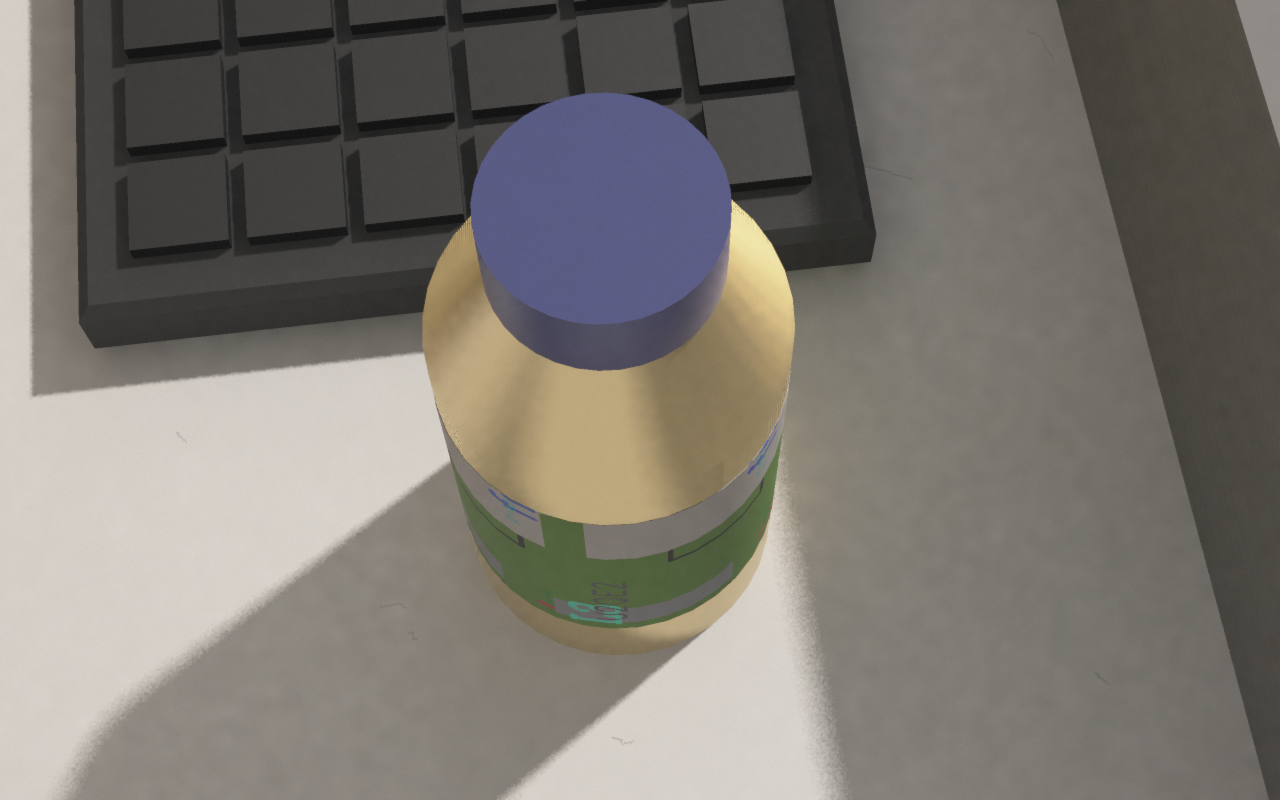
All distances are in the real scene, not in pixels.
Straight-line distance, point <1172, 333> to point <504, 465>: 12.5 cm.
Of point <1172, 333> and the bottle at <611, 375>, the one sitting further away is point <1172, 333>.
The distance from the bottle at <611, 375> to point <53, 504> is 12.9 cm.
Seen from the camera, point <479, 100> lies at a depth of 34.3 cm.
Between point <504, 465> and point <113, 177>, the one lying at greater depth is point <113, 177>.
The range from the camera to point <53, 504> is 33.5 cm.
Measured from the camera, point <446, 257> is 26.7 cm away.
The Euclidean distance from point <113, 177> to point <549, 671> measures 10.9 cm.
